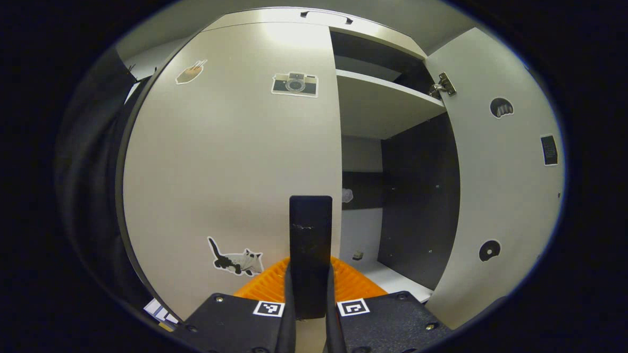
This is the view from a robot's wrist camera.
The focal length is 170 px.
Can you tell how far the spot at pixel column 335, row 239 is from the camera, in millimetres?

About 145 mm from the camera.

Work out how far the spot at pixel column 211, row 132 is from the camera's viewpoint. I need it in millimetres.

Around 134 mm.

what is distance of the spot at pixel column 252, row 53 to the camera
I need it in millimetres.

Roughly 151 mm from the viewpoint.

What's the depth of the spot at pixel column 330, row 204 in this frame, in millimetres?

Estimated at 114 mm.

